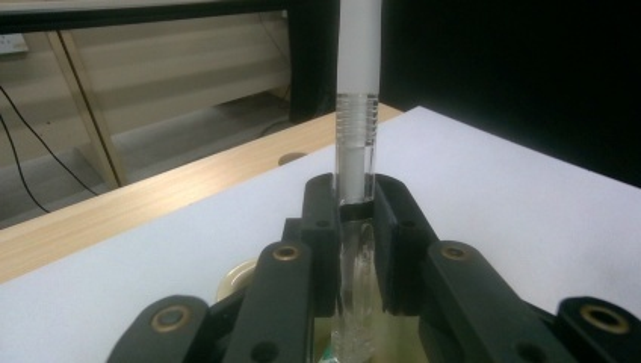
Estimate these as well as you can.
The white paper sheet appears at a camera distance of 31.9 cm.
